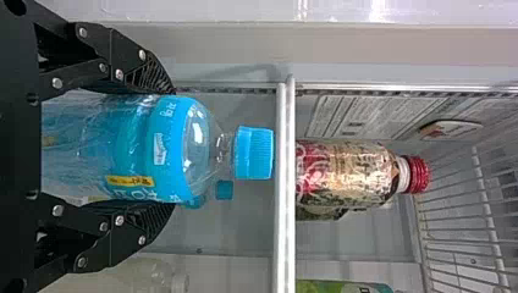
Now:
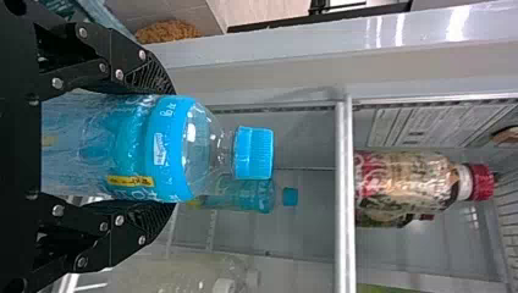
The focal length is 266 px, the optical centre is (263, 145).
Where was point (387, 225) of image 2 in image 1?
[324, 217]
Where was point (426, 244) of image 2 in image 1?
[357, 233]
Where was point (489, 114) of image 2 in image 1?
[422, 106]
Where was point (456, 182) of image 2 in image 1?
[396, 175]
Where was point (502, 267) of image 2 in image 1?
[417, 249]
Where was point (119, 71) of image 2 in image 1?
on the gripper
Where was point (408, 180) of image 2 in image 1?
[351, 173]
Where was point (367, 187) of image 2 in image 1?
[309, 181]
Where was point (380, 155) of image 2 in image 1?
[323, 146]
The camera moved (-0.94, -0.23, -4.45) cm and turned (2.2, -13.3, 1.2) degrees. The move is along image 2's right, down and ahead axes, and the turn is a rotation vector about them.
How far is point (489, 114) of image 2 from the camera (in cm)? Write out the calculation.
Match in image 1: (422, 106)
Lens distortion: small
With the camera's turn undone = (422, 106) rotated by (-2.2, 13.3, -1.2) degrees = (519, 105)
Parallax in x = 519 - 489 = 30 px
Pixels from centre = 519 - 263 = 256 px
Depth = (focal length × move right - pixels from centre × move ahead) / parallax = (266 × (-0.94) - 256 × (-4.45)) / 30 = (-250.04 - (-1139.2)) / 30 = 889.16 / 30 = 29.6 cm
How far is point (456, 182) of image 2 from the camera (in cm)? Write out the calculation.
Match in image 1: (396, 175)
Lens distortion: small
With the camera's turn undone = (396, 175) rotated by (-2.2, 13.3, -1.2) degrees = (487, 187)
Parallax in x = 487 - 456 = 31 px
Pixels from centre = 487 - 263 = 224 px
Depth = (focal length × move right - pixels from centre × move ahead) / parallax = (266 × (-0.94) - 224 × (-4.45)) / 31 = (-250.04 - (-996.8)) / 31 = 746.76 / 31 = 24.1 cm
